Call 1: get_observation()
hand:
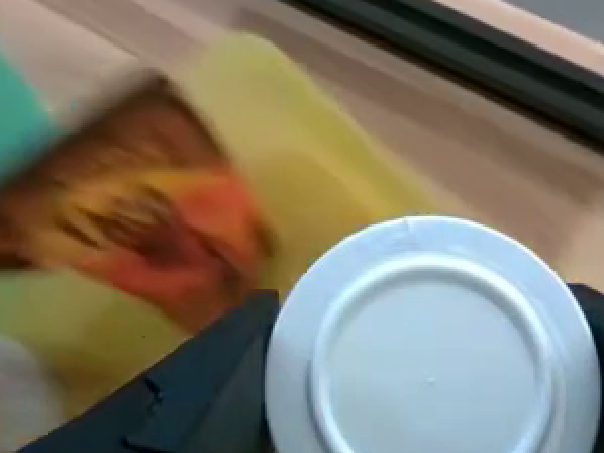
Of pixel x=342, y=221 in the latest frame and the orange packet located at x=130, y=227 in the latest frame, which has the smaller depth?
orange packet located at x=130, y=227 in the latest frame
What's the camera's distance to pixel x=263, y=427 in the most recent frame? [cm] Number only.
8.8
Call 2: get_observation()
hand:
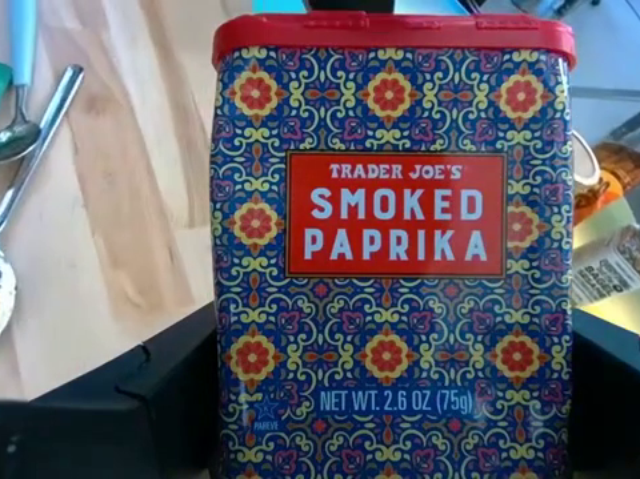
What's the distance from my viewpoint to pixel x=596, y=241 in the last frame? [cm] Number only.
37.8
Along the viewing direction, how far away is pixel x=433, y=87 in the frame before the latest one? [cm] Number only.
26.2
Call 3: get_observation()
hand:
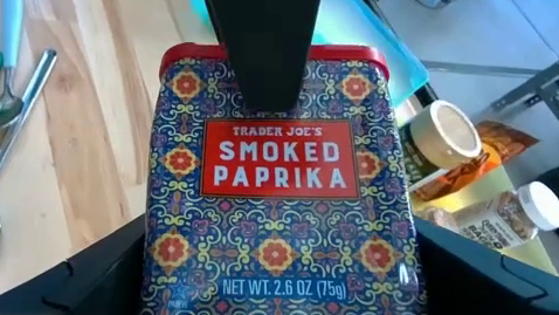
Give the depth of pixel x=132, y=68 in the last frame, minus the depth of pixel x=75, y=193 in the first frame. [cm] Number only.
16.5
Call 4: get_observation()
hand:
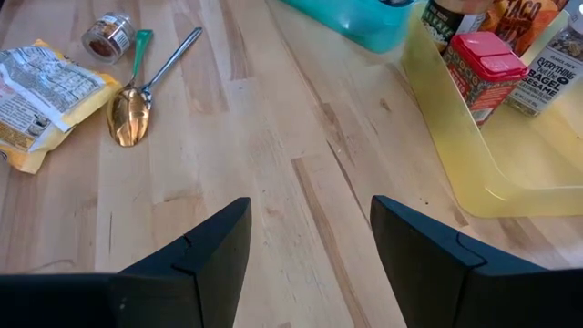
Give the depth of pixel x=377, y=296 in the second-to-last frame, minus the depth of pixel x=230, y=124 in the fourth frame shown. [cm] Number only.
-24.0
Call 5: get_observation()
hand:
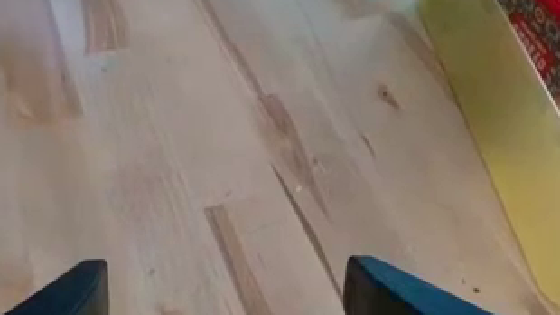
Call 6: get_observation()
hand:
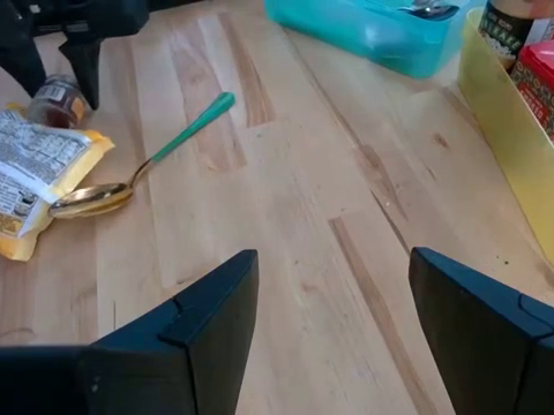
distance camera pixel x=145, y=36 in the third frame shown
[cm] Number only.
36.8
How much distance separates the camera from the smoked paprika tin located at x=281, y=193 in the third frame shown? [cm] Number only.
8.5
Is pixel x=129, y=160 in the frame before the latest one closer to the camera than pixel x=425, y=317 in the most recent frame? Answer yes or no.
no
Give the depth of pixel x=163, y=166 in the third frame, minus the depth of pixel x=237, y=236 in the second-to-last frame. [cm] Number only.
-20.2
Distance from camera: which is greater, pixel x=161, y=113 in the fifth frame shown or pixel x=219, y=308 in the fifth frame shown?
pixel x=161, y=113 in the fifth frame shown
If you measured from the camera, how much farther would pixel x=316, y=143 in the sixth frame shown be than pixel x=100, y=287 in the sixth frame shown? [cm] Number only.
6.2
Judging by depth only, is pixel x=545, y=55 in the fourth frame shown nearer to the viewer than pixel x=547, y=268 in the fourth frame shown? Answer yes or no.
no
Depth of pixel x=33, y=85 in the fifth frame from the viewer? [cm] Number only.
33.2
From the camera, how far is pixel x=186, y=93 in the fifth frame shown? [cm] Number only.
34.5
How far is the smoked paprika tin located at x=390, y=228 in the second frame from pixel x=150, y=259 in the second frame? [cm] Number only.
22.2
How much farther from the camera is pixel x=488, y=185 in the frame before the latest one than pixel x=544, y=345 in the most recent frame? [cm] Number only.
27.2
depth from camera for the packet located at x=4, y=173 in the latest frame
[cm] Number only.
30.7
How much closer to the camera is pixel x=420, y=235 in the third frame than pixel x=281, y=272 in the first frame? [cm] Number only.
16.8
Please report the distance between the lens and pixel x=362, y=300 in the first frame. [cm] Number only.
8.7
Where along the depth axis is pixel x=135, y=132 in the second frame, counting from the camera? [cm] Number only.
29.8
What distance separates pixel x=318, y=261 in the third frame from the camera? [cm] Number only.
8.0
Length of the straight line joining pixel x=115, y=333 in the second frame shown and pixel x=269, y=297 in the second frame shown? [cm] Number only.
19.8
